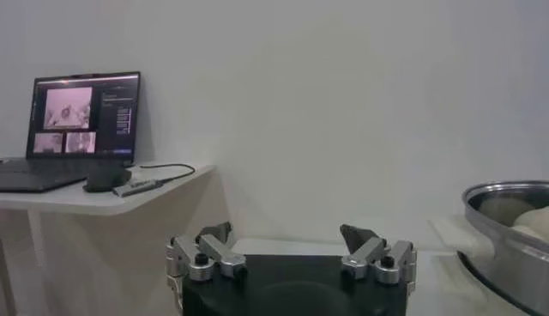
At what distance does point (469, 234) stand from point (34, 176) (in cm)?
79.6

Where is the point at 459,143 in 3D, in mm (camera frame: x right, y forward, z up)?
(405, 618, 34)

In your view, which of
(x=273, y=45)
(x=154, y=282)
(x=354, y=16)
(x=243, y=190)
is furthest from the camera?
(x=154, y=282)

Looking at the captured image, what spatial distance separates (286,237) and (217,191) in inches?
8.85

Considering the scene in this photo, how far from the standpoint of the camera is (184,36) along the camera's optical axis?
0.75m

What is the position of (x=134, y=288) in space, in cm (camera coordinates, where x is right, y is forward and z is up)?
(-44.9, 88.7, -41.0)

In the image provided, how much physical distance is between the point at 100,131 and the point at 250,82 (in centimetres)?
44.8

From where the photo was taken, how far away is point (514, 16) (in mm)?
563

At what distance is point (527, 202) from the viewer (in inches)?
16.06

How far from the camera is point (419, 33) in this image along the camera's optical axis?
614mm

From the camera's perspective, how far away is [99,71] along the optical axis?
82.7cm

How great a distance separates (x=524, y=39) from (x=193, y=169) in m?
0.74

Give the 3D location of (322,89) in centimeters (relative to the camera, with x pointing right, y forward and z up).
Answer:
(11.3, 67.7, 16.6)

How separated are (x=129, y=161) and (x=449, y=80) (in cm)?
80.7

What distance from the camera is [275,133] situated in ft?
2.35

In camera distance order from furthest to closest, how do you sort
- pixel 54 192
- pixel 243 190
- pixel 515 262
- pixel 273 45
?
pixel 243 190
pixel 273 45
pixel 54 192
pixel 515 262

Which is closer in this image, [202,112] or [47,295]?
[202,112]

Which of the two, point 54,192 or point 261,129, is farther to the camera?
point 261,129

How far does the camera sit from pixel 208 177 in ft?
2.54

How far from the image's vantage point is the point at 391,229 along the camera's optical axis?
2.207ft

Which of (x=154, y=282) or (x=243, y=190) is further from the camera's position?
(x=154, y=282)

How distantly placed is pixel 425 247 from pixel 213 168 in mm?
557

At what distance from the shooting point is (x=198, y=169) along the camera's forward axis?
675 millimetres
